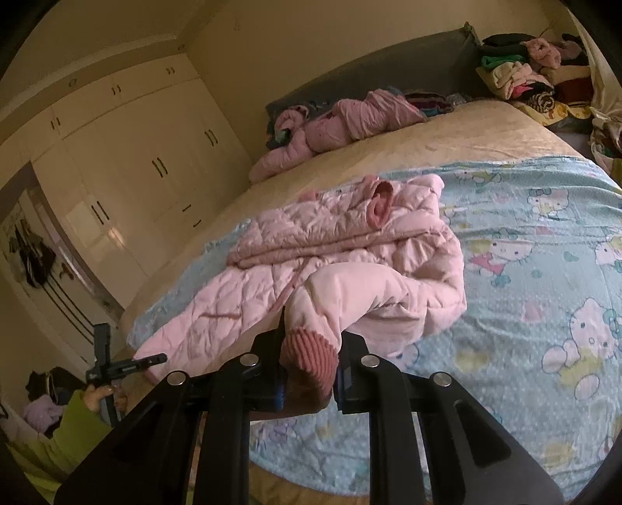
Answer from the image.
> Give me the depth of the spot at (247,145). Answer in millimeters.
2748 mm, roughly.
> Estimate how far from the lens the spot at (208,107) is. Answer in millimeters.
Around 2383 mm.
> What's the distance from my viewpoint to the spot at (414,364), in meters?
That's 0.220 m.
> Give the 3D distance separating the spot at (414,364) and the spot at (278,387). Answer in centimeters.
Looks like 21.0 cm.
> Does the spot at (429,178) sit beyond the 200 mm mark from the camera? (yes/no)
yes
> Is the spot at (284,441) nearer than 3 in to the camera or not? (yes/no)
no
